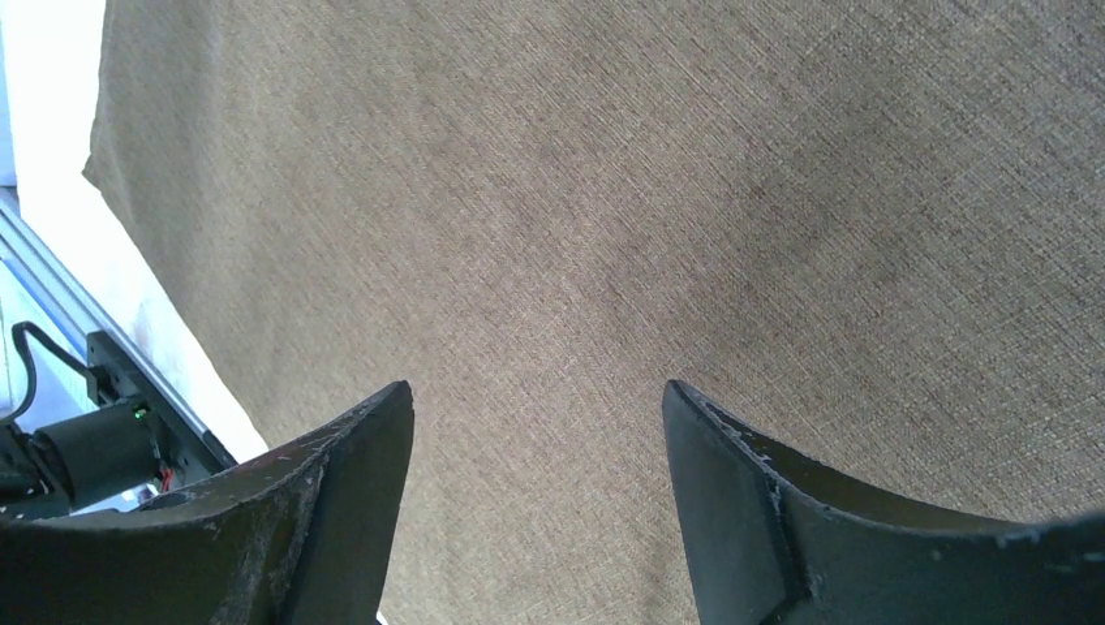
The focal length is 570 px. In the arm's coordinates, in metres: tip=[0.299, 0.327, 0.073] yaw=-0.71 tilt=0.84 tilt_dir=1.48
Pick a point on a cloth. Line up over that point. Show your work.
Cloth: pixel (530, 205)
Spot straight below the gripper: (627, 347)
Gap right in the picture ~ -0.038 m
Gap up in the picture ~ 0.048 m
Picture right, in the arm's axes = (cos(yaw), sin(yaw)) = (cos(-0.71), sin(-0.71)) = (0.758, -0.652)
Picture up, in the arm's axes = (-sin(yaw), cos(yaw)) = (0.652, 0.758)
Move = gap right * picture right + gap up * picture up = -0.038 * (0.758, -0.652) + 0.048 * (0.652, 0.758) = (0.002, 0.061) m
New position = tip + move = (0.299, 0.327) + (0.002, 0.061) = (0.301, 0.388) m
Distance to move = sqrt(0.002**2 + 0.061**2) = 0.061 m
Lined up before the move (within 0.02 m)? 0.061 >= 0.02, so no
